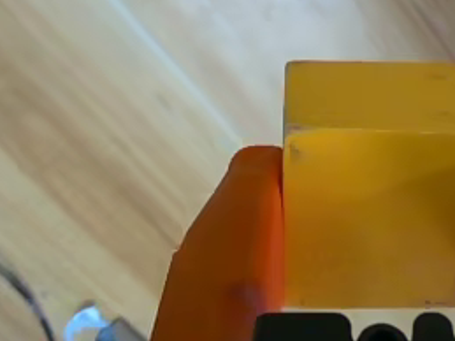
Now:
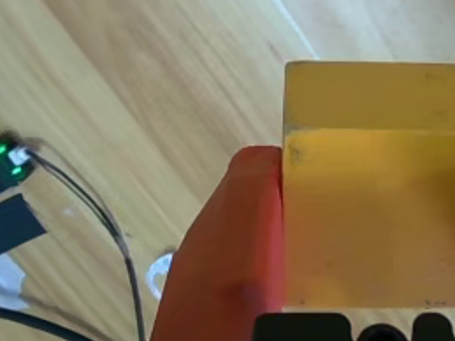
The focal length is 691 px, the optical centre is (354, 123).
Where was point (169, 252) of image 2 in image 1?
[88, 306]
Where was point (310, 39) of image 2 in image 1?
[197, 86]
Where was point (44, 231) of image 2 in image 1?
out of view
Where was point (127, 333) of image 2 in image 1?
out of view
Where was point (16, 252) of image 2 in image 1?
out of view
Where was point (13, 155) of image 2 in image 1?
out of view
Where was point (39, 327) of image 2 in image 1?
out of view
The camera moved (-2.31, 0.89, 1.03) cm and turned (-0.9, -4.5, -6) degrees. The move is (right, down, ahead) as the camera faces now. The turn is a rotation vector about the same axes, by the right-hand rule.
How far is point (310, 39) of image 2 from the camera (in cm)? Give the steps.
In image 1: (197, 86)
Lens distortion: small
Corrected for the turn = (197, 86) rotated by (0.9, 4.5, 6) degrees = (258, 63)
Parallax in x = 258 - 310 = -52 px
Pixels from centre = 258 - 354 = -96 px
Depth = (focal length · move right - pixels from centre · move ahead) / parallax = (691 · (-2.31) - (-96) · 1.03) / (-52) = (-1596.21 - (-98.88)) / (-52) = -1497.33 / (-52) = 28.8 cm
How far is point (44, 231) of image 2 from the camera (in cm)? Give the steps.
In image 1: out of view, so can't triangulate
Depth ≈ 35.2 cm
